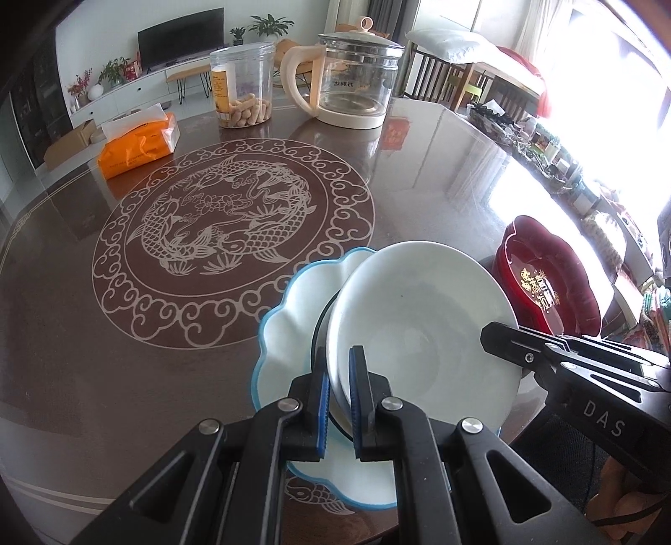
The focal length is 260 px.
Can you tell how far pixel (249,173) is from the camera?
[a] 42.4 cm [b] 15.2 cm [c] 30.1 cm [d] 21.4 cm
[c] 30.1 cm
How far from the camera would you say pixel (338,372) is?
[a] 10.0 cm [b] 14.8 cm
[a] 10.0 cm
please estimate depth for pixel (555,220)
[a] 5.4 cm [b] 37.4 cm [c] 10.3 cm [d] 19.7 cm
[b] 37.4 cm
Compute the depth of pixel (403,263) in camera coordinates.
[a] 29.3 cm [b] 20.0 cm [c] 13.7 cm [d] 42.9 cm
[c] 13.7 cm
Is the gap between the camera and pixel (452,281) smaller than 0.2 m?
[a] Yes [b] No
[a] Yes
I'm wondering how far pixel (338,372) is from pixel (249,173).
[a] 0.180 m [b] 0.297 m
[b] 0.297 m
